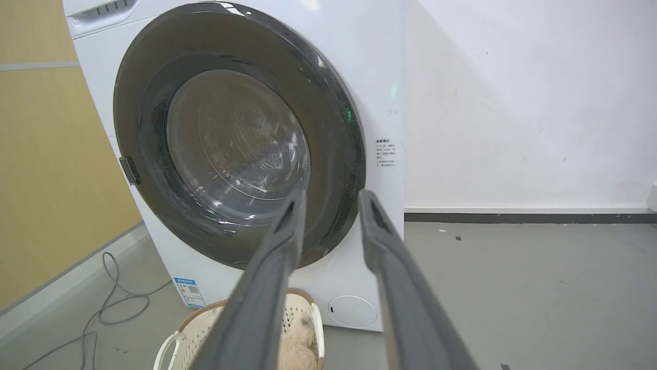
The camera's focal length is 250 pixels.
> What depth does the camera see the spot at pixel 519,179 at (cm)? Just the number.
88.5
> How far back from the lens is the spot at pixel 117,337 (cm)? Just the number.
70.2
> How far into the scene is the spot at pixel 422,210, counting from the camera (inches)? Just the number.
39.6
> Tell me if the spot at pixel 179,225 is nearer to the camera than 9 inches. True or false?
false
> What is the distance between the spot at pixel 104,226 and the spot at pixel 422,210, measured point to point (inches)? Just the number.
52.1
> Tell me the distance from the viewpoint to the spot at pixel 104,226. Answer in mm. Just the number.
1023
